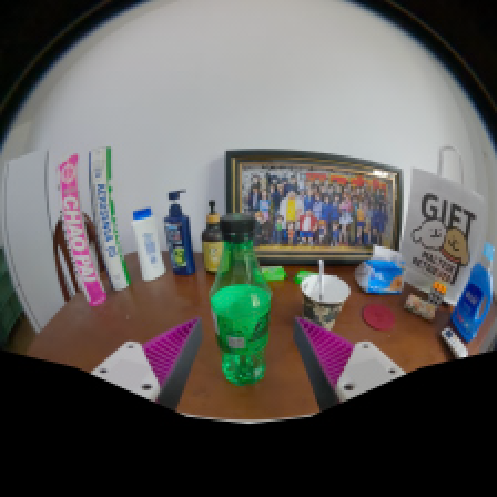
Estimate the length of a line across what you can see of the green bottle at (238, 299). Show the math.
Actual span ≈ 5.7 cm
Endpoints: (211, 299), (269, 299)
Span in the image = 269 - 211 = 58 px
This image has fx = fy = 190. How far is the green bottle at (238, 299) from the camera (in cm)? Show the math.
Distance = focal length × actual span / span in the image = 190 × 5.7 / 58 = 18.7 cm
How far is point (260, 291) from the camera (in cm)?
18.5
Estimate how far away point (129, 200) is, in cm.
66.0
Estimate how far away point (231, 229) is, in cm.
16.1
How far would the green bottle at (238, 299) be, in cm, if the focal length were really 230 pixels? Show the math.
Distance = focal length × actual span / span in the image = 230 × 5.7 / 58 = 22.6 cm
